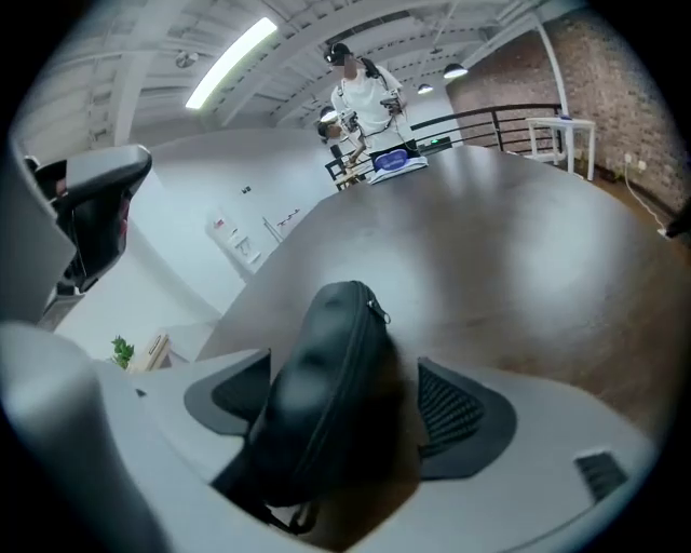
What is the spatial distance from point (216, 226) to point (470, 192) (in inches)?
101.88

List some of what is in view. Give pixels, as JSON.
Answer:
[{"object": "case", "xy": [325, 379]}]

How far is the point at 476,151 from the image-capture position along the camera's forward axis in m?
0.396

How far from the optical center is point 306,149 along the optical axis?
422.6 cm

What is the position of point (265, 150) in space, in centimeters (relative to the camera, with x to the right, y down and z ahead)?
(-178.0, -278.7, 293.2)

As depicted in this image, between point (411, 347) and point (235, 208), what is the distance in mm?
3132

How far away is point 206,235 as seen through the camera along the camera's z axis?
1.835 meters

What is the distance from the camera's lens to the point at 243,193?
2475mm

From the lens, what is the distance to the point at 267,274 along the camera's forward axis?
40.5cm

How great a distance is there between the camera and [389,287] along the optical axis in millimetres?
174

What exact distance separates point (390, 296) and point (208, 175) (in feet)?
10.637

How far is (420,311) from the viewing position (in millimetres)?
134

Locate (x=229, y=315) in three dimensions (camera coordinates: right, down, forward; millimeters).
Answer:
(-275, 100, 337)

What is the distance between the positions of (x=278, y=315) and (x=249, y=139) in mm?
4190

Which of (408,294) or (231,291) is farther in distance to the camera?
(231,291)

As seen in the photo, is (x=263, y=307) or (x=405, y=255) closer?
(x=405, y=255)

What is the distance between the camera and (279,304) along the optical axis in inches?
10.40

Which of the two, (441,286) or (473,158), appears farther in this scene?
(473,158)
